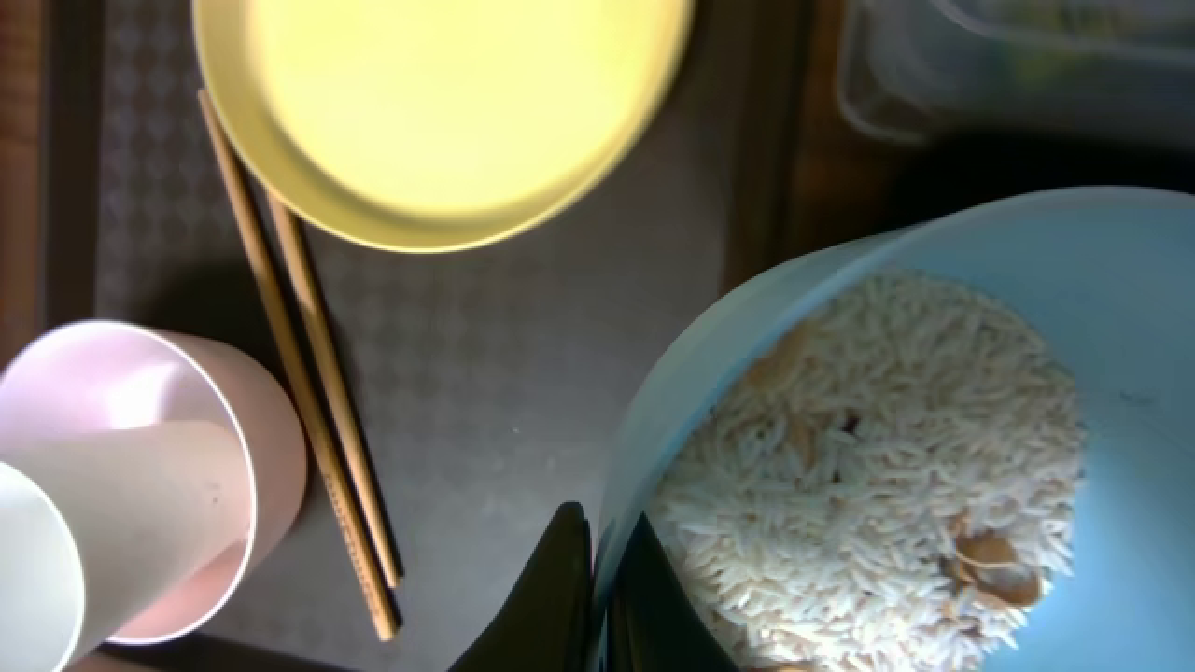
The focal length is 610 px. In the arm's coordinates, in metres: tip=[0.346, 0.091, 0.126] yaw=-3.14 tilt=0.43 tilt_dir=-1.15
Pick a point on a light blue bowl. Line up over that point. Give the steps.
Light blue bowl: pixel (1110, 295)
Where the gripper would land: (657, 414)
Offset right in the image ≈ 0.080 m
Offset up in the image ≈ 0.042 m
Image right, in the arm's axes = (cos(yaw), sin(yaw)) = (cos(-3.14), sin(-3.14)) = (-1.000, -0.002)
Image up, in the arm's axes = (-sin(yaw), cos(yaw)) = (0.002, -1.000)
Move = offset right × image right + offset up × image up = 0.080 × (-1.000, -0.002) + 0.042 × (0.002, -1.000) = (-0.080, -0.042) m
Goal = tip + move = (0.346, 0.091) + (-0.080, -0.042) = (0.266, 0.049) m
Distance to move = √((-0.080)² + (-0.042)²) = 0.090 m
Already lined up (within 0.02 m)? 0.090 ≥ 0.02, so no
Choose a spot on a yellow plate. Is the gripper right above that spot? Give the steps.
Yellow plate: pixel (430, 118)
Where the gripper would land: (657, 414)
Offset right in the image ≈ -0.087 m
Offset up in the image ≈ 0.110 m
Image right, in the arm's axes = (cos(yaw), sin(yaw)) = (cos(-3.14), sin(-3.14)) = (-1.000, -0.002)
Image up, in the arm's axes = (-sin(yaw), cos(yaw)) = (0.002, -1.000)
Move = offset right × image right + offset up × image up = -0.087 × (-1.000, -0.002) + 0.110 × (0.002, -1.000) = (0.087, -0.110) m
Goal = tip + move = (0.346, 0.091) + (0.087, -0.110) = (0.433, -0.019) m
Distance to move = √(0.087² + (-0.110)²) = 0.140 m
Lined up (within 0.02 m)? 0.140 ≥ 0.02, so no
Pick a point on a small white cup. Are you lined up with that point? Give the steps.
Small white cup: pixel (126, 504)
Where the gripper would land: (657, 414)
Offset right in the image ≈ -0.164 m
Offset up in the image ≈ -0.026 m
Image right, in the arm's axes = (cos(yaw), sin(yaw)) = (cos(-3.14), sin(-3.14)) = (-1.000, -0.002)
Image up, in the arm's axes = (-sin(yaw), cos(yaw)) = (0.002, -1.000)
Move = offset right × image right + offset up × image up = -0.164 × (-1.000, -0.002) + (-0.026) × (0.002, -1.000) = (0.164, 0.026) m
Goal = tip + move = (0.346, 0.091) + (0.164, 0.026) = (0.510, 0.117) m
Distance to move = √(0.164² + 0.026²) = 0.166 m
Lined up (within 0.02 m)? 0.166 ≥ 0.02, so no
